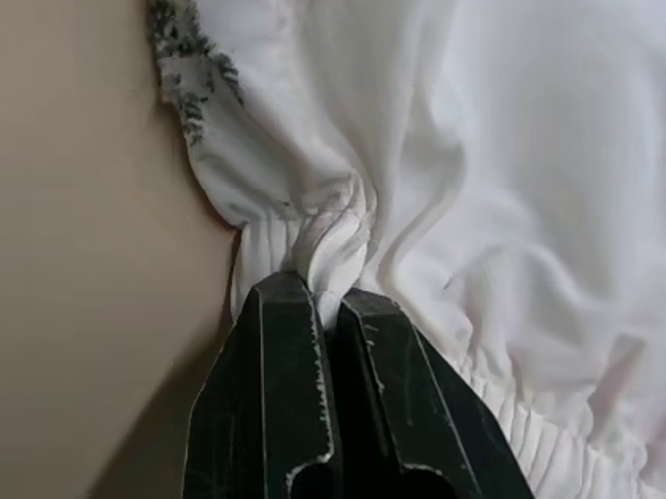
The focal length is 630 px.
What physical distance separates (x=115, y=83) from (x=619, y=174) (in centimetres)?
9.4

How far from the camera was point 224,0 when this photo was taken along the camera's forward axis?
86 millimetres

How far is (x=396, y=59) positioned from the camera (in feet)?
0.318

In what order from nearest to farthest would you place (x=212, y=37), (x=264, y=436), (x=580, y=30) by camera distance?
1. (x=264, y=436)
2. (x=212, y=37)
3. (x=580, y=30)

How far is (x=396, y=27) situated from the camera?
0.316 ft

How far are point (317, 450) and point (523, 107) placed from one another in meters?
0.082

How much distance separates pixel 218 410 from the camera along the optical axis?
0.065m

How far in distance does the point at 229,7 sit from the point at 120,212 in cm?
3.5

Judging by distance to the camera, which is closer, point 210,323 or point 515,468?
point 515,468

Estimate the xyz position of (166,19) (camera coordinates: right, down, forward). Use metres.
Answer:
(-0.023, -0.032, 0.086)

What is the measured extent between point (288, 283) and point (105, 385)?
0.107ft

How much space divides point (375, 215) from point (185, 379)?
1.62 inches

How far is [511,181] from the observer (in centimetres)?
11.8

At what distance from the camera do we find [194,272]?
0.097m

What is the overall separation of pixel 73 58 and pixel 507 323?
0.086 metres

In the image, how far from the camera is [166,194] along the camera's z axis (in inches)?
3.65

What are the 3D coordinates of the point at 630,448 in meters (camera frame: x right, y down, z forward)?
(0.060, 0.041, 0.133)

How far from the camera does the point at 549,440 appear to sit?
4.71 inches

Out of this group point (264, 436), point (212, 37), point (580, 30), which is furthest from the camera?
point (580, 30)

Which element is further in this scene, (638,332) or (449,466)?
(638,332)

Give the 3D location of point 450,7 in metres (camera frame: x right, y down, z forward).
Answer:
(0.019, -0.040, 0.105)

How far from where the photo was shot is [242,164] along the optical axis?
93mm
